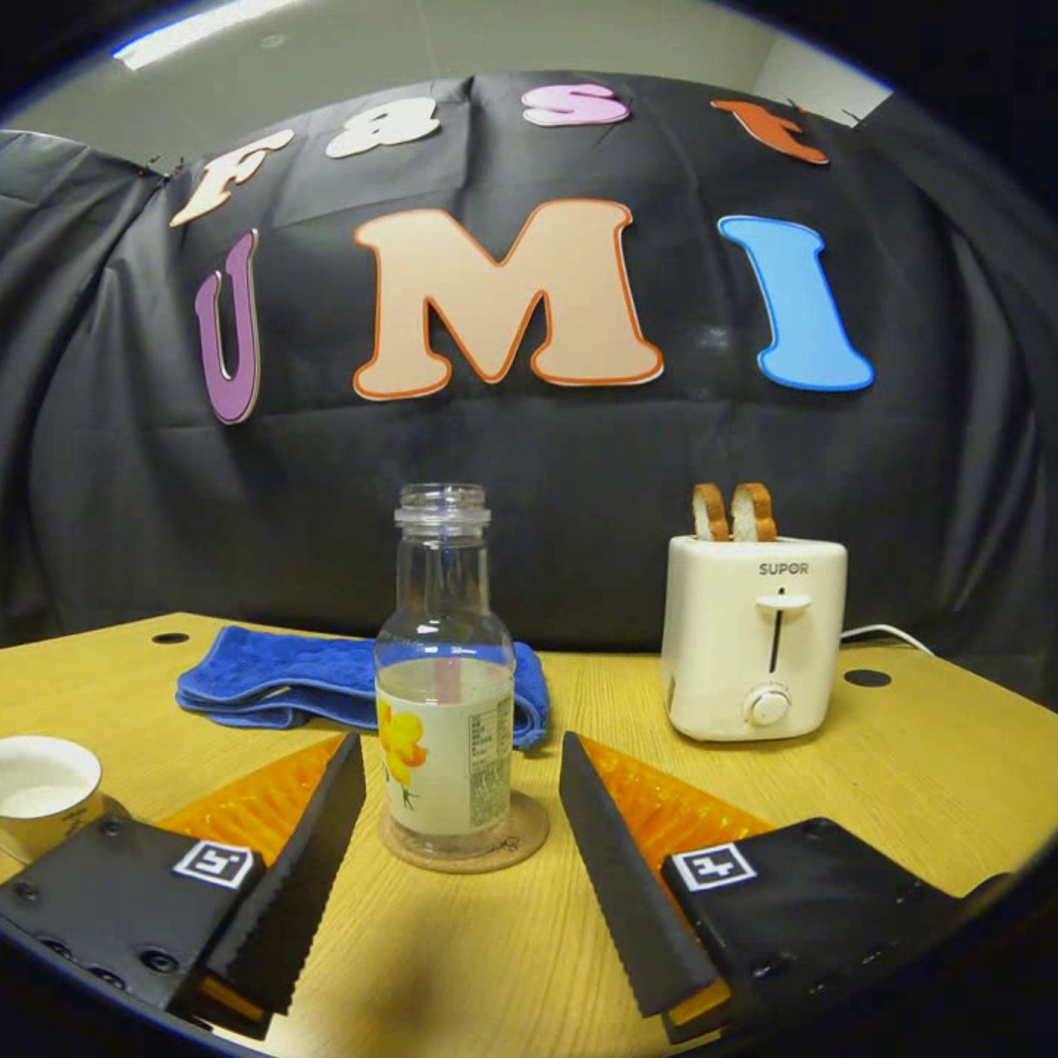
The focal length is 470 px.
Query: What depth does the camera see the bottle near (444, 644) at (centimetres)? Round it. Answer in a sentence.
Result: The distance from the camera to the bottle near (444, 644) is 17 centimetres.
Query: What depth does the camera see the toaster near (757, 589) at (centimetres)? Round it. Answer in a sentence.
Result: The distance from the camera to the toaster near (757, 589) is 26 centimetres.
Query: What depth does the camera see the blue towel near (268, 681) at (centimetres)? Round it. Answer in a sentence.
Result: The distance from the camera to the blue towel near (268, 681) is 33 centimetres.
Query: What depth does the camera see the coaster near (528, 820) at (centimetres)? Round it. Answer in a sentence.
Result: The distance from the camera to the coaster near (528, 820) is 22 centimetres.
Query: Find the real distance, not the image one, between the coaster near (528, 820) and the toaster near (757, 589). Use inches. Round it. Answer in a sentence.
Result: Measured point to point, the coaster near (528, 820) and the toaster near (757, 589) are 8 inches apart.
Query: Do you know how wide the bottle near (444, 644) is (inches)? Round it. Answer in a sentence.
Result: The width across the bottle near (444, 644) works out to 2 inches.
